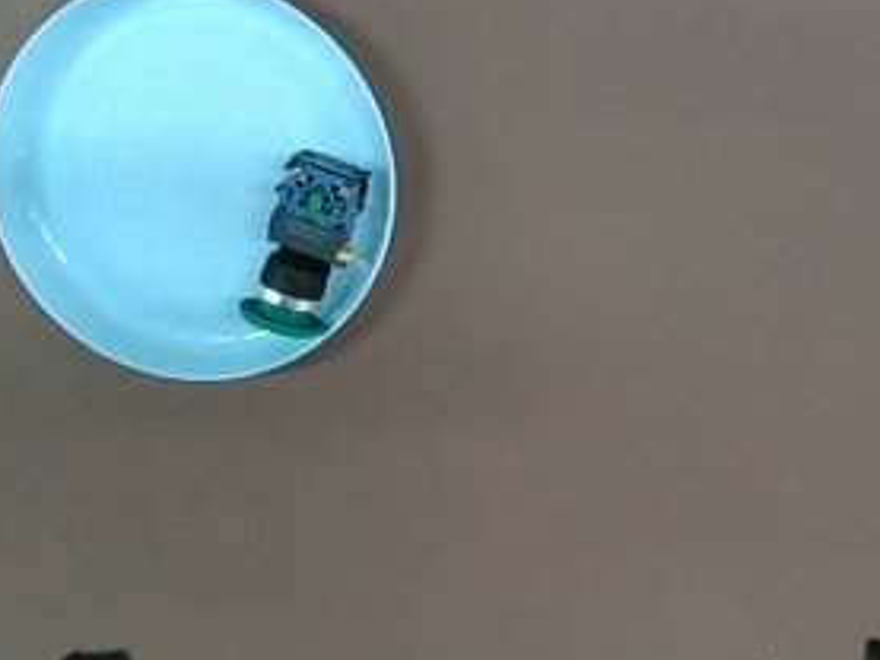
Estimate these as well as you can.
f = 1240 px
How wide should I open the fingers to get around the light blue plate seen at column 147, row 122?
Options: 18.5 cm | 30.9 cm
18.5 cm
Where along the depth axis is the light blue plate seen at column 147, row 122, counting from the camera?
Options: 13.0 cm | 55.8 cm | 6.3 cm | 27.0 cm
55.8 cm
